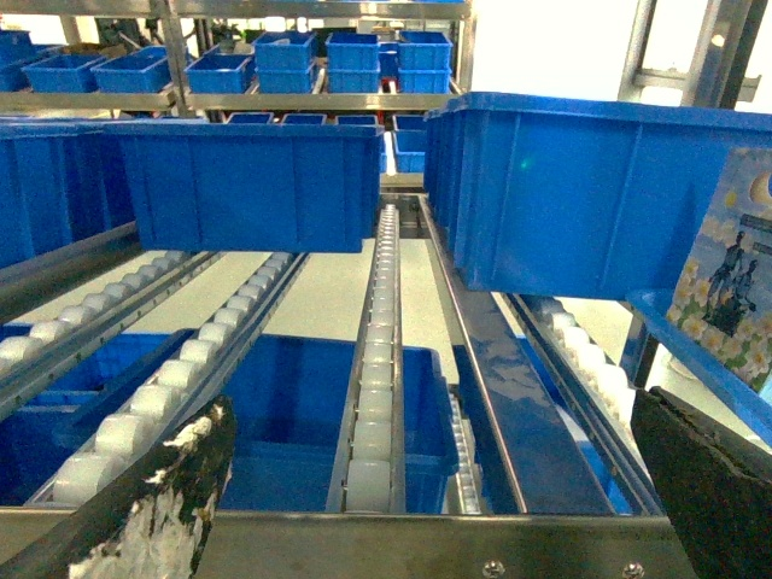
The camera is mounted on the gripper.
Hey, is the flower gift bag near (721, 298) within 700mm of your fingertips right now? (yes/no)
yes
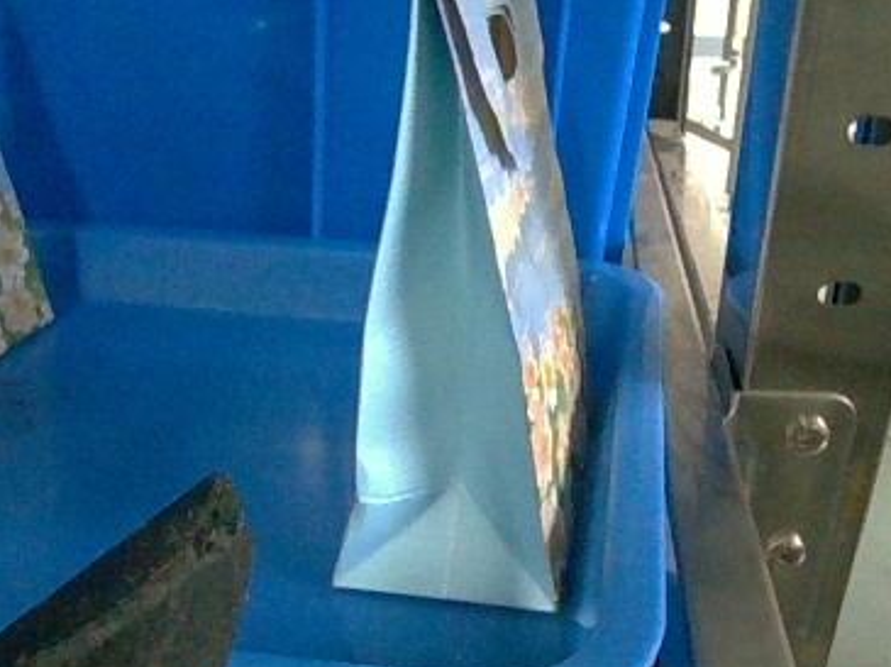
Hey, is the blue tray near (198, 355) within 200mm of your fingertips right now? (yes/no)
no
